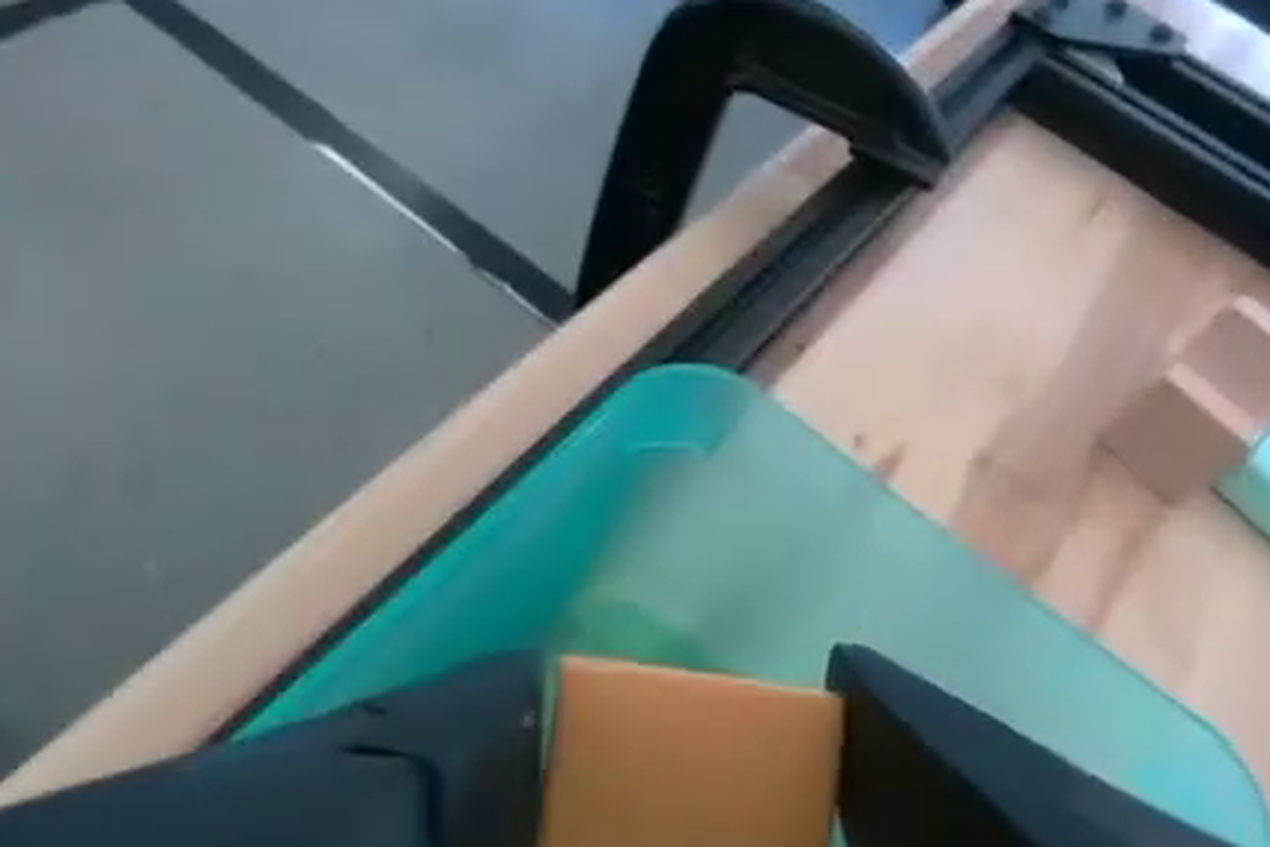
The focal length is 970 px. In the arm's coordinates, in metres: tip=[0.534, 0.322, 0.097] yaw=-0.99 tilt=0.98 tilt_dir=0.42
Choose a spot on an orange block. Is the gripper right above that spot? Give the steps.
Orange block: pixel (663, 833)
Spot straight below the gripper: (689, 697)
Error right in the image ≈ -0.004 m
Error up in the image ≈ -0.018 m
Image right, in the arm's axes = (cos(yaw), sin(yaw)) = (cos(-0.99), sin(-0.99)) = (0.549, -0.836)
Image up, in the arm's axes = (-sin(yaw), cos(yaw)) = (0.836, 0.549)
Move = error right × image right + error up × image up = -0.004 × (0.549, -0.836) + (-0.018) × (0.836, 0.549) = (-0.017, -0.007) m
New position = tip + move = (0.534, 0.322) + (-0.017, -0.007) = (0.517, 0.315) m
Distance to move = √((-0.017)² + (-0.007)²) = 0.018 m
Lined up (within 0.02 m)? 0.018 < 0.02, so yes
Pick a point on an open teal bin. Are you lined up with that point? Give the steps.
Open teal bin: pixel (946, 627)
Spot straight below the gripper: (689, 697)
Error right in the image ≈ 0.062 m
Error up in the image ≈ 0.037 m
Image right, in the arm's axes = (cos(yaw), sin(yaw)) = (cos(-0.99), sin(-0.99)) = (0.549, -0.836)
Image up, in the arm's axes = (-sin(yaw), cos(yaw)) = (0.836, 0.549)
Move = error right × image right + error up × image up = 0.062 × (0.549, -0.836) + 0.037 × (0.836, 0.549) = (0.065, -0.032) m
New position = tip + move = (0.534, 0.322) + (0.065, -0.032) = (0.599, 0.290) m
Distance to move = √(0.065² + (-0.032)²) = 0.072 m
Lined up (within 0.02 m)? 0.072 ≥ 0.02, so no
